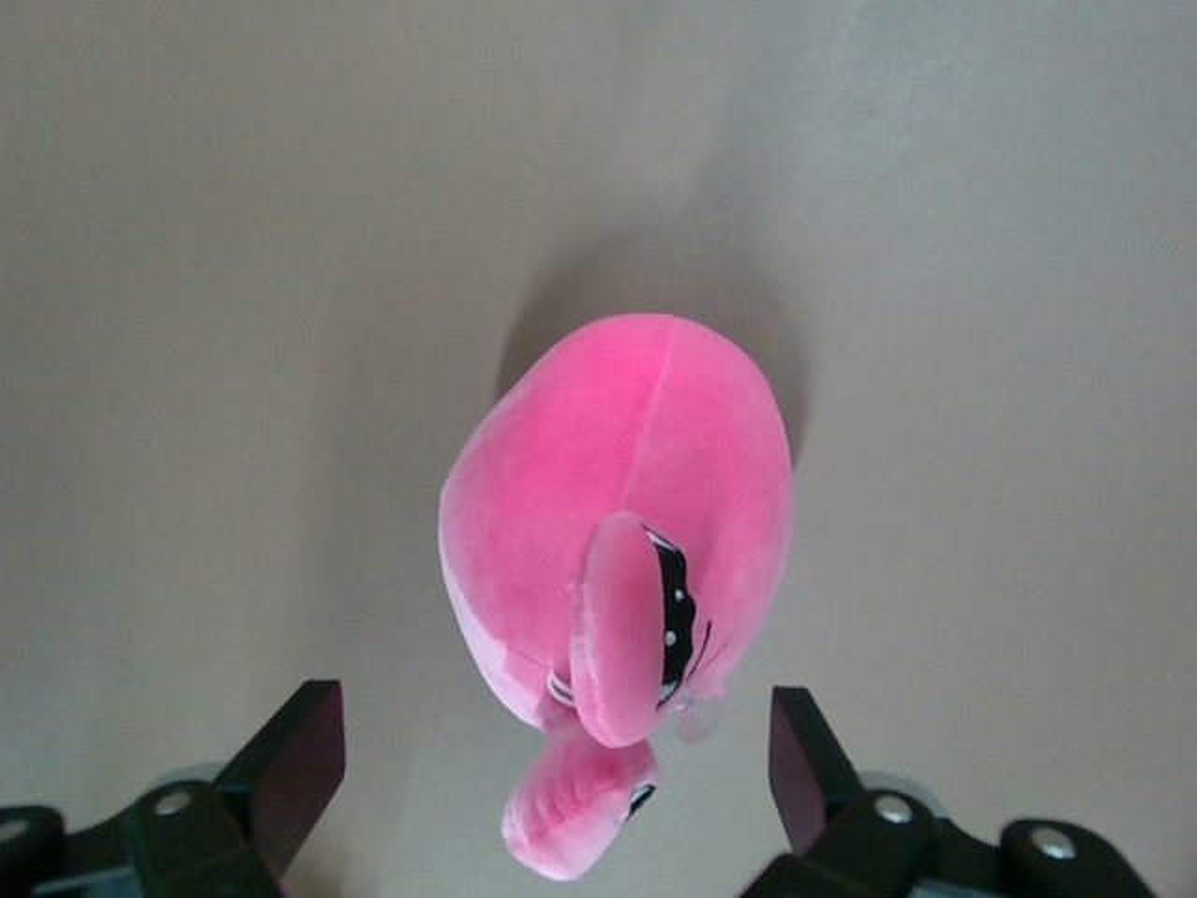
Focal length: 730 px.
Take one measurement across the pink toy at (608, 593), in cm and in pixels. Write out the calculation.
Physical span: about 13.1 cm
Endpoints: (440, 510), (740, 658)
Span in the image = sqrt((740 - 440)^2 + (658 - 510)^2) = 335 px
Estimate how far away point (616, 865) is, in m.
0.460
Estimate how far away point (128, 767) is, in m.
0.530
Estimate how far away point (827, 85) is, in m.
0.297
